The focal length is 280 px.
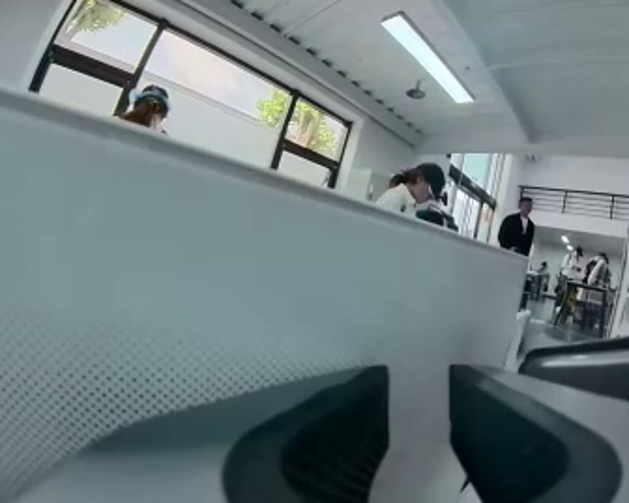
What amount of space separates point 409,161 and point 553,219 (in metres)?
2.686

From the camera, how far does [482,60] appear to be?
1.751 metres

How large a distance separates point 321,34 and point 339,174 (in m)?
1.783

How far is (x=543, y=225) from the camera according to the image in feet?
11.967

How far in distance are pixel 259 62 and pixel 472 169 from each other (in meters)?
3.640

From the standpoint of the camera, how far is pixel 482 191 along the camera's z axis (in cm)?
419.2

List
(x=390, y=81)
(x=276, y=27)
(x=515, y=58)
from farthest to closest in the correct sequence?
(x=390, y=81)
(x=276, y=27)
(x=515, y=58)

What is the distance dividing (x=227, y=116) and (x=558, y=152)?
3964 mm

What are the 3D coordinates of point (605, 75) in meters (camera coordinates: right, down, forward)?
(2.376, -1.581, 1.310)

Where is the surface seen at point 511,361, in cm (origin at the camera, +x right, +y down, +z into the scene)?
(119.1, 74.5, 144.1)

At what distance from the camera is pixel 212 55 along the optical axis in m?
2.754

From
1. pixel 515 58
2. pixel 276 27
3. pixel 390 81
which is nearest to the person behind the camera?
pixel 515 58

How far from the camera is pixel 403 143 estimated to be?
4.166 metres

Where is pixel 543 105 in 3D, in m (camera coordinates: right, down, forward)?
(2.366, -1.630, 2.143)

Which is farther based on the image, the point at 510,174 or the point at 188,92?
the point at 510,174

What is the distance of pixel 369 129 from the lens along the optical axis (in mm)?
3750

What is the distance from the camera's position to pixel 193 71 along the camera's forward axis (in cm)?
272.5

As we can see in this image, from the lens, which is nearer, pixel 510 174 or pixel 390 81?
pixel 390 81

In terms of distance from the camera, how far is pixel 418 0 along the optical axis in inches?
63.91

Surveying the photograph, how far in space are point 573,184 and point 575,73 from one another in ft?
8.738

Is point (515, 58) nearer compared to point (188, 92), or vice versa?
point (515, 58)

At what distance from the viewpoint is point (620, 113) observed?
5.136ft

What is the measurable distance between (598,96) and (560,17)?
1.136 metres
